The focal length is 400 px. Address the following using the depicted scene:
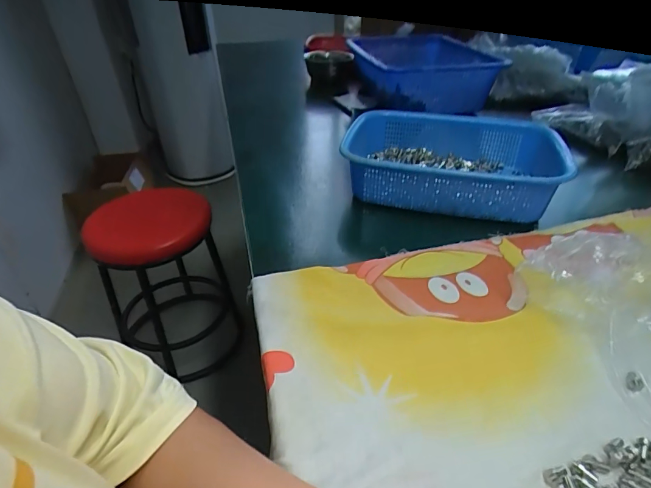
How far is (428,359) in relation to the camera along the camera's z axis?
0.328 m

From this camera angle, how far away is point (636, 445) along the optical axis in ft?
0.895

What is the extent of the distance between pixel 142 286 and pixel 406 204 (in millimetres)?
966

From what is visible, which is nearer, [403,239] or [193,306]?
[403,239]

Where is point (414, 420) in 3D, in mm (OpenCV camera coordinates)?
(64, 128, 292)

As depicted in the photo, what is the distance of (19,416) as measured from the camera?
0.637 ft

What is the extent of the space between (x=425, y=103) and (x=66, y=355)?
704 millimetres

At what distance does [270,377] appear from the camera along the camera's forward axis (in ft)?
1.084

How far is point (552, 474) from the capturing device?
259mm

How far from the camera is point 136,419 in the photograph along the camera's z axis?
0.259m

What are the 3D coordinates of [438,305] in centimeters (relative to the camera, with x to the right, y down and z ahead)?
(11.1, 6.0, 39.5)

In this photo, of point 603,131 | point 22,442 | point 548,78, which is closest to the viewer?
point 22,442

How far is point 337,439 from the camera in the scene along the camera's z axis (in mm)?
282

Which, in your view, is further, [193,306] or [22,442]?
[193,306]

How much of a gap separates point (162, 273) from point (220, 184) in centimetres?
85.7

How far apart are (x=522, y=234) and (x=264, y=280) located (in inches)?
12.06

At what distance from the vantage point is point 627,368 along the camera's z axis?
319 mm

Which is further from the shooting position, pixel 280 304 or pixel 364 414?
pixel 280 304

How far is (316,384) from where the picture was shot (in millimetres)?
317

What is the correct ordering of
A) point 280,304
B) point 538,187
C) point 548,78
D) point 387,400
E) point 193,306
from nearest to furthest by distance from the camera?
point 387,400 < point 280,304 < point 538,187 < point 548,78 < point 193,306

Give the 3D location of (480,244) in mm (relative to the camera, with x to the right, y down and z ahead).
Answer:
(177, 1, 462)

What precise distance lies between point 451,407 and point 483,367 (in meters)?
0.049

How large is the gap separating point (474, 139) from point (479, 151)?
0.022 meters
